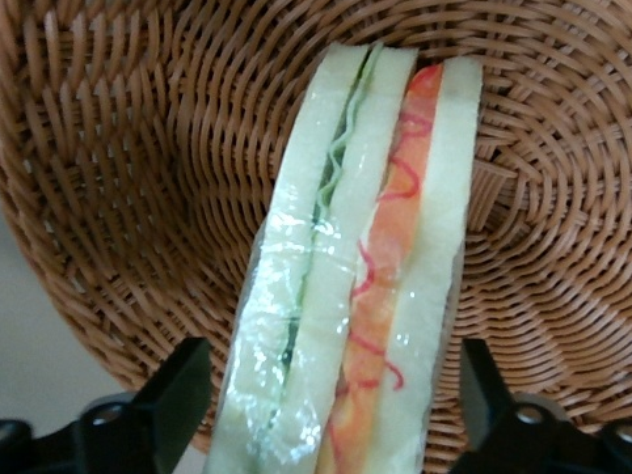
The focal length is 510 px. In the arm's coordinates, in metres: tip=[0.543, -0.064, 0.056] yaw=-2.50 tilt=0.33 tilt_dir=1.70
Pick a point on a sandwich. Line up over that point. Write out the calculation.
Sandwich: pixel (361, 263)
Going straight down, the gripper lands at: (362, 274)
Error right in the image: about 0.011 m
Error up in the image: about 0.047 m
Image right, in the arm's axes = (cos(yaw), sin(yaw)) = (cos(-2.50), sin(-2.50)) = (-0.801, -0.598)
Image up, in the arm's axes = (-sin(yaw), cos(yaw)) = (0.598, -0.801)
Move = error right * image right + error up * image up = 0.011 * (-0.801, -0.598) + 0.047 * (0.598, -0.801) = (0.019, -0.044) m
New position = tip + move = (0.543, -0.064) + (0.019, -0.044) = (0.562, -0.108) m
Length of the move = sqrt(0.019^2 + (-0.044)^2) = 0.048 m
Lined up before the move (within 0.02 m)? 0.048 >= 0.02, so no
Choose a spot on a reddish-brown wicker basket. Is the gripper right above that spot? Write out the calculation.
Reddish-brown wicker basket: pixel (609, 131)
Going straight down, the gripper lands at: (362, 274)
Error right in the image: about 0.081 m
Error up in the image: about 0.064 m
Image right, in the arm's axes = (cos(yaw), sin(yaw)) = (cos(-2.50), sin(-2.50)) = (-0.801, -0.598)
Image up, in the arm's axes = (-sin(yaw), cos(yaw)) = (0.598, -0.801)
Move = error right * image right + error up * image up = 0.081 * (-0.801, -0.598) + 0.064 * (0.598, -0.801) = (-0.027, -0.100) m
New position = tip + move = (0.543, -0.064) + (-0.027, -0.100) = (0.516, -0.164) m
Length of the move = sqrt((-0.027)^2 + (-0.100)^2) = 0.104 m
Lined up (within 0.02 m)? 0.104 >= 0.02, so no
